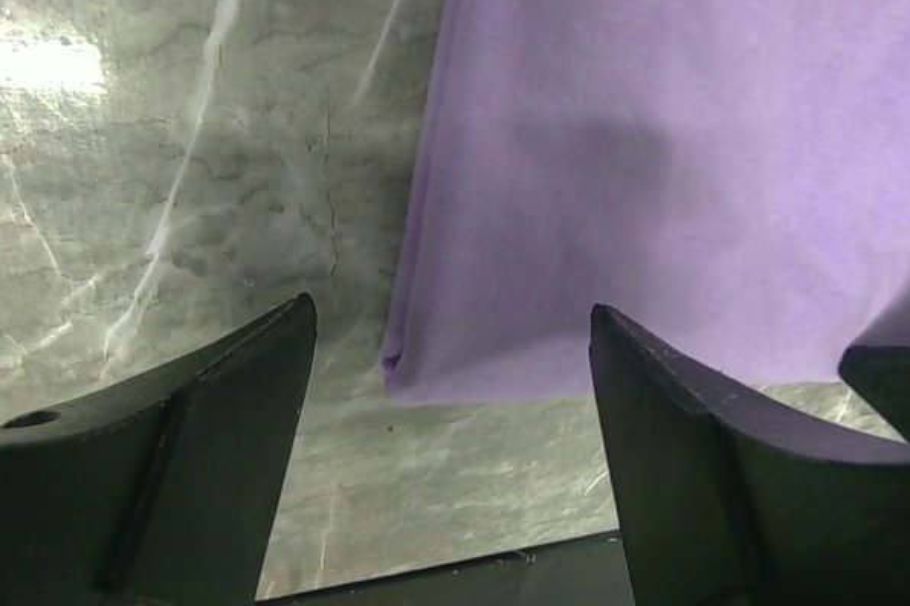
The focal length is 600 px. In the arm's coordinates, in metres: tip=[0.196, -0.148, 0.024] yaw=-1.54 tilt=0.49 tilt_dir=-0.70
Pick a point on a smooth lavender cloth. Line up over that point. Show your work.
Smooth lavender cloth: pixel (695, 118)
Going straight down, the gripper lands at: (444, 302)
Offset right in the picture ≈ 0.068 m
Offset up in the picture ≈ 0.042 m
Picture right, in the arm's axes = (cos(yaw), sin(yaw)) = (cos(-1.54), sin(-1.54)) = (0.031, -1.000)
Picture up, in the arm's axes = (-sin(yaw), cos(yaw)) = (1.000, 0.031)
Move = offset right · picture right + offset up · picture up = 0.068 · (0.031, -1.000) + 0.042 · (1.000, 0.031) = (0.044, -0.067) m
Goal = tip + move = (0.196, -0.148) + (0.044, -0.067) = (0.240, -0.215) m
Length of the move = √(0.044² + (-0.067)²) = 0.080 m
Lined up before the move (within 0.02 m)? 0.080 ≥ 0.02, so no
